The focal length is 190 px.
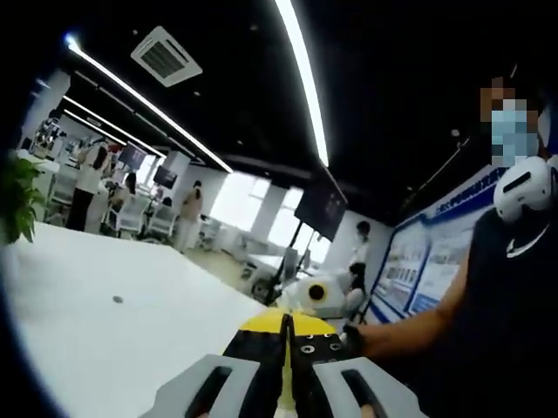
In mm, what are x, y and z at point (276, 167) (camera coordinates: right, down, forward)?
(-279, -1420, 4339)

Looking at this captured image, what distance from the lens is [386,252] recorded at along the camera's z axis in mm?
3962

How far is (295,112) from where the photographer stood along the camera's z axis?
8.116 ft

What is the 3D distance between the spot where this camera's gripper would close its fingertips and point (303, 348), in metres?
0.06

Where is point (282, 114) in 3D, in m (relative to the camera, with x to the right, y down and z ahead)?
(-0.087, -1.796, 2.585)

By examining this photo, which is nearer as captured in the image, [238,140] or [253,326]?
[253,326]

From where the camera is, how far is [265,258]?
268.5cm

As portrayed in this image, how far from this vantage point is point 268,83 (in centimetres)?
194.7

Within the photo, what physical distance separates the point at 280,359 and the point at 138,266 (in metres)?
0.90

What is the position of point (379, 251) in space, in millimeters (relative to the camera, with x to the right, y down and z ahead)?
(2189, 606, 4023)

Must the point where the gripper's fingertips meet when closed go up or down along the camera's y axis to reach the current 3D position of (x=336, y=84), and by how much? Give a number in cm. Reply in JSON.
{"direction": "up", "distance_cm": 168.6}

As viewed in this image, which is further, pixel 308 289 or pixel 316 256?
pixel 316 256

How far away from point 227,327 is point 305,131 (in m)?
3.09

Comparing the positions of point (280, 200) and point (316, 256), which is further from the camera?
point (280, 200)

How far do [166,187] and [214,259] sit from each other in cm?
185.7

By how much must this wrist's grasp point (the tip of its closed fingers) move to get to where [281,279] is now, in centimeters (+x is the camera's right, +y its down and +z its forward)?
(-4.4, 29.6, 104.6)

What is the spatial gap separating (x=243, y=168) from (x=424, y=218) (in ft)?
15.11

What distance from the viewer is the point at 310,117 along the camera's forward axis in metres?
1.79

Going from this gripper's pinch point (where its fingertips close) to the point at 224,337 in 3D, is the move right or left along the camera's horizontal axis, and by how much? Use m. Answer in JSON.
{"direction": "left", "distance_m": 0.209}

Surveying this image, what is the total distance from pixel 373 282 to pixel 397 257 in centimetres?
98.0

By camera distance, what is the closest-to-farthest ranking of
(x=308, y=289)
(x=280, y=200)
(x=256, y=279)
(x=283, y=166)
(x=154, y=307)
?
(x=308, y=289)
(x=154, y=307)
(x=256, y=279)
(x=283, y=166)
(x=280, y=200)

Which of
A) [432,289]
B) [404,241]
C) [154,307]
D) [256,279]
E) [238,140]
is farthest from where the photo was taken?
[238,140]

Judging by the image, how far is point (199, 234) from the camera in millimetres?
4097

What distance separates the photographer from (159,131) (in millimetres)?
3812

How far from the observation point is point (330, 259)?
4335 mm

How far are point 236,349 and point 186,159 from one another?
6.49 m

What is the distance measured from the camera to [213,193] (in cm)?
520.4
